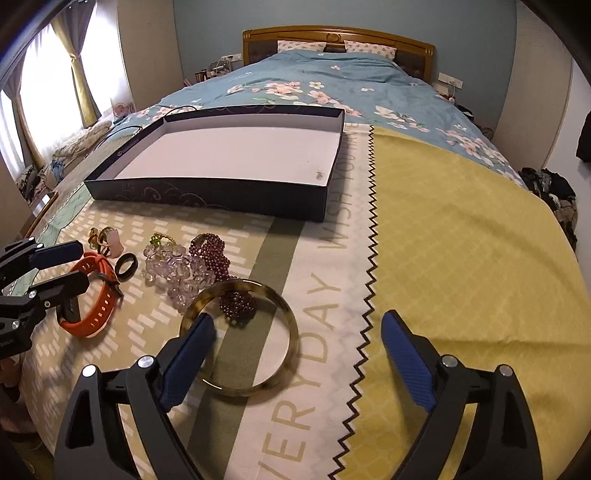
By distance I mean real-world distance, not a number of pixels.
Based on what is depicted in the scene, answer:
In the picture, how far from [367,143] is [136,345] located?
295mm

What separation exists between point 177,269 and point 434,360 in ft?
0.47

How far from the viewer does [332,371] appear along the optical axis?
0.10 meters

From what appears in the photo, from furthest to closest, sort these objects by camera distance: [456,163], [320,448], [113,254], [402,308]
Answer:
[456,163] > [113,254] > [402,308] > [320,448]

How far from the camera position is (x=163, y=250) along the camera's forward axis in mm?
140

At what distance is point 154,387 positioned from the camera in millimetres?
55

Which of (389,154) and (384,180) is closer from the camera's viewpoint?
(384,180)

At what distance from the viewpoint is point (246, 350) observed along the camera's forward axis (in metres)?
0.11

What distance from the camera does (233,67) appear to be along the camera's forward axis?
173.0 centimetres

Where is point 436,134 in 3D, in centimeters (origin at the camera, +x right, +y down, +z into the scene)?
(41.6, -36.2, 51.2)

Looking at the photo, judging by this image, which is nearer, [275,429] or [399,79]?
[275,429]

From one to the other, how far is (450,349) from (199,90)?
4.587 feet

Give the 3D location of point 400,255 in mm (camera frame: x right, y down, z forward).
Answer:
(70, 0, 142)

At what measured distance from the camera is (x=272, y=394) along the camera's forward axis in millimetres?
94

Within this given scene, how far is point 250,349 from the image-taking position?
0.355ft

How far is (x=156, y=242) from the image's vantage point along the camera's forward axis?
143mm

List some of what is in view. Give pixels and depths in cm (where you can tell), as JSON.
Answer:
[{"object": "tortoiseshell bangle", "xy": [291, 325]}, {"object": "yellow cover", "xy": [461, 240], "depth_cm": 14.9}, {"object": "black ring", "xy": [126, 263]}]

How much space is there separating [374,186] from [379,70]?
1.66 metres
